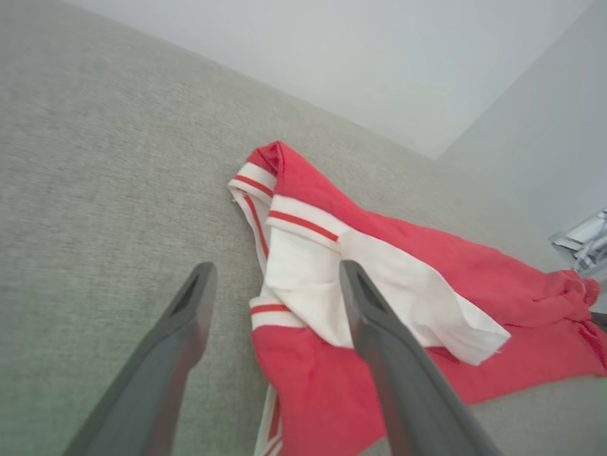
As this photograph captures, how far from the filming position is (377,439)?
5.54 inches

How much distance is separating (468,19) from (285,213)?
57.6 cm

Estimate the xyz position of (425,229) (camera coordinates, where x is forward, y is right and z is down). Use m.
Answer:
(0.283, 0.108, 0.001)

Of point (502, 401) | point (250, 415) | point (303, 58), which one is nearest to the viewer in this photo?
point (250, 415)

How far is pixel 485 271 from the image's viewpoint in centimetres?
29.3

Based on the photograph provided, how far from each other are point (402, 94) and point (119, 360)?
0.637 meters

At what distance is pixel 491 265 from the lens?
304mm

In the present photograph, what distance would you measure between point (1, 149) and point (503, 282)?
0.381 m

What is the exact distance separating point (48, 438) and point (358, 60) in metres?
0.593

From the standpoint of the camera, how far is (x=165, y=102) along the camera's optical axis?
8.64 inches

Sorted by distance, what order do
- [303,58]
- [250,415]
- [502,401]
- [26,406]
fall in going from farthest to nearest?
[303,58] → [502,401] → [250,415] → [26,406]

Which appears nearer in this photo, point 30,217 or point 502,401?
point 30,217

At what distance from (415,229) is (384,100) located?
0.423 meters

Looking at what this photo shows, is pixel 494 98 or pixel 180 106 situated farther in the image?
pixel 494 98

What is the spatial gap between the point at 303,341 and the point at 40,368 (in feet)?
0.333

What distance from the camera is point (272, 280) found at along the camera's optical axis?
5.83 inches

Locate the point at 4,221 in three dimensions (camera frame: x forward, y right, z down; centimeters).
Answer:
(11.9, -12.7, -0.2)

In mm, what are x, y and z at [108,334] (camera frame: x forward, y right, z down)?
(118, -77, 42)

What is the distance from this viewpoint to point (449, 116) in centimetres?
67.5

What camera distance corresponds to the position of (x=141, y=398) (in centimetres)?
6.0

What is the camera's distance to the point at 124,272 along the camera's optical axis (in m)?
0.133

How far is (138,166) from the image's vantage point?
170mm

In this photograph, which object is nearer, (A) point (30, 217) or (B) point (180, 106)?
(A) point (30, 217)
